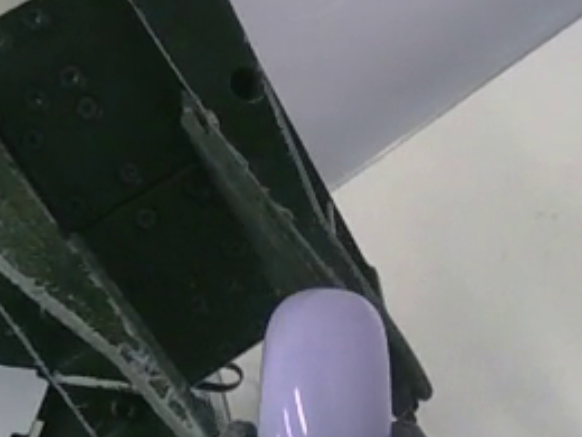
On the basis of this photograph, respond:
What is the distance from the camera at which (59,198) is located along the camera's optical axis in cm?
21.1

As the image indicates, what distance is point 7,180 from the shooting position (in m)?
0.190

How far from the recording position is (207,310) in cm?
22.6

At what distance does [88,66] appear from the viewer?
211 millimetres

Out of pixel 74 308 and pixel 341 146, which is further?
pixel 341 146

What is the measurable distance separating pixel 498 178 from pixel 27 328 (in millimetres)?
456

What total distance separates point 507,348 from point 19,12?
374 mm

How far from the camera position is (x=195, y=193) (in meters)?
0.222

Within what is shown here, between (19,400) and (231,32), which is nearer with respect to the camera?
(231,32)

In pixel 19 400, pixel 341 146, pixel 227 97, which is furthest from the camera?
pixel 341 146

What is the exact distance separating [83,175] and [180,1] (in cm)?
4.6

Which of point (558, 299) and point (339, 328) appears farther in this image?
point (558, 299)

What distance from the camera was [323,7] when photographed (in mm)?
725

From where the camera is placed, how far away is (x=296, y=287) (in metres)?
0.186

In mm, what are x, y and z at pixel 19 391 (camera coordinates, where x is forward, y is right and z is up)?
(456, -142, -91)

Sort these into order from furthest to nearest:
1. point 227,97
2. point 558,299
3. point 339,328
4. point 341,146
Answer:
1. point 341,146
2. point 558,299
3. point 227,97
4. point 339,328

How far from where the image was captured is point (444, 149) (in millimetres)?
666

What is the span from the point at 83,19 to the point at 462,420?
0.354 metres

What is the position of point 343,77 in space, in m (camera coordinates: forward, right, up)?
(0.762, 0.046, 0.117)

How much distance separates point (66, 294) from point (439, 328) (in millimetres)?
399

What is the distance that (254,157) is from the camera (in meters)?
0.190

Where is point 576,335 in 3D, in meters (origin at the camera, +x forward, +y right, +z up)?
(0.483, 0.162, -0.066)

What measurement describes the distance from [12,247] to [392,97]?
0.628 m
